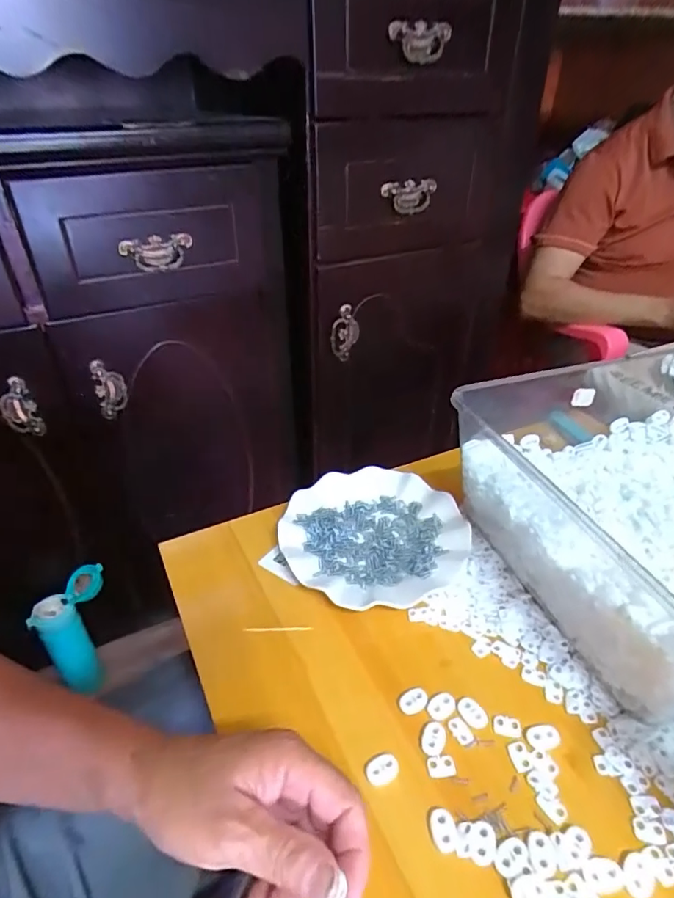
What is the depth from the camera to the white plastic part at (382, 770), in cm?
35.1
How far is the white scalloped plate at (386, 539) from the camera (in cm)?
52.0
